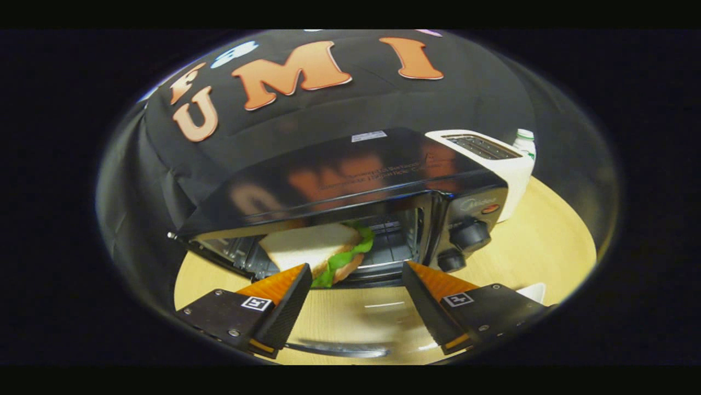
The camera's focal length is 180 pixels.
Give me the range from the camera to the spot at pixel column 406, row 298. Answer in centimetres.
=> The spot at pixel column 406, row 298 sits about 21.1 cm away.
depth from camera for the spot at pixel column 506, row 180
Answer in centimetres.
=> It's roughly 18.3 cm from the lens.
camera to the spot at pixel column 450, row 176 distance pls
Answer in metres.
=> Depth: 0.123 m.
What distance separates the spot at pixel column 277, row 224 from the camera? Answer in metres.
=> Roughly 0.132 m.
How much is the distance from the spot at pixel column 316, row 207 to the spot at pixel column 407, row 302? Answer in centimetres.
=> Best guess: 19.5 cm.
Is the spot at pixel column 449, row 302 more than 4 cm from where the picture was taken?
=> Yep.
